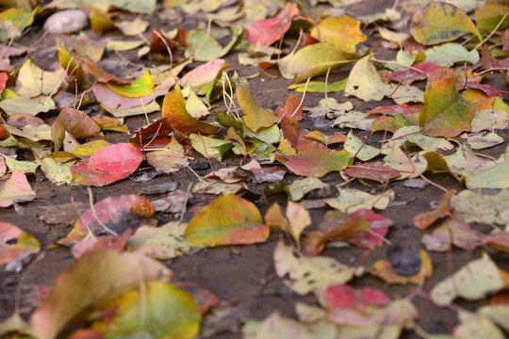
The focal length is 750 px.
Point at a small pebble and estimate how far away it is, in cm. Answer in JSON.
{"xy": [66, 22], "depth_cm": 92.6}
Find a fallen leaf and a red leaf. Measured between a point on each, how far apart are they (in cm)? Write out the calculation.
Fallen leaf: at (111, 217), depth ~ 56.3 cm
Red leaf: at (107, 165), depth ~ 62.5 cm
Gap across the image ~ 4.3 cm
Depth gap = 62.5 - 56.3 = 6.2 cm
Distance = sqrt(gap across the image**2 + depth gap**2) = sqrt(4.3**2 + 6.2**2) = 7.5 cm
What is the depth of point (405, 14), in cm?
88.7
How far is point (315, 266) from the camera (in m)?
0.510
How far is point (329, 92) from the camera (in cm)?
74.7
